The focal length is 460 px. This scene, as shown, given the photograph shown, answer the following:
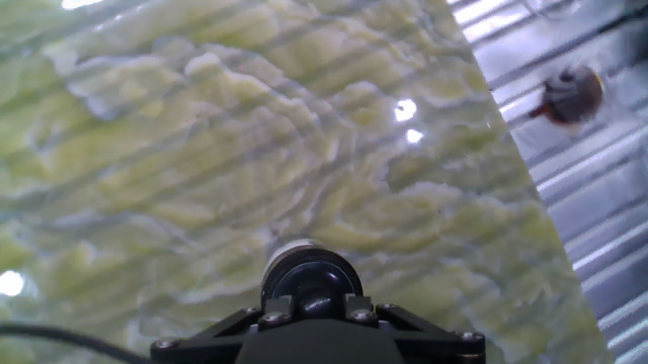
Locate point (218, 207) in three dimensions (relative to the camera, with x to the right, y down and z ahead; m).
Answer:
(-0.092, 0.025, 0.388)

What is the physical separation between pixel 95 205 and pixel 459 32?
35.0cm

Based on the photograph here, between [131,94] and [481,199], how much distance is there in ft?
1.04

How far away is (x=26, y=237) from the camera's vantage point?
0.37 meters

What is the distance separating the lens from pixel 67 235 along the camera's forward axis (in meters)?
0.37

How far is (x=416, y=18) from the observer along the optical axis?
0.42 m

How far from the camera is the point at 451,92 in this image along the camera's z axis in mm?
417

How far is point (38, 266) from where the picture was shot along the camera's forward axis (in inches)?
14.54

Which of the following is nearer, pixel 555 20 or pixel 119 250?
pixel 119 250

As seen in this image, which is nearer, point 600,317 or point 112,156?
point 112,156

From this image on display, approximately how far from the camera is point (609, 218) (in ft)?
1.42

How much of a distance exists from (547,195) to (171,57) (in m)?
0.36

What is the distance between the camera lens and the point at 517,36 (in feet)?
1.41

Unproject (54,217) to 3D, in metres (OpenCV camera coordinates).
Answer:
(-0.221, 0.033, 0.372)

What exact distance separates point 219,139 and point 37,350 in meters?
0.22

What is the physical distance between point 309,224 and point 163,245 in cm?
12.2

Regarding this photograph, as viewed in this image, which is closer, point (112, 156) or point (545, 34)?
point (112, 156)

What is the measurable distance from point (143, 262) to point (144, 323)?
0.05 meters

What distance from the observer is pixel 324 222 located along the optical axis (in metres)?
0.40

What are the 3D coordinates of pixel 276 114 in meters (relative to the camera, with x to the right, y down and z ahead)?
(-0.044, -0.055, 0.397)

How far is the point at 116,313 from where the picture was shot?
37.5 centimetres
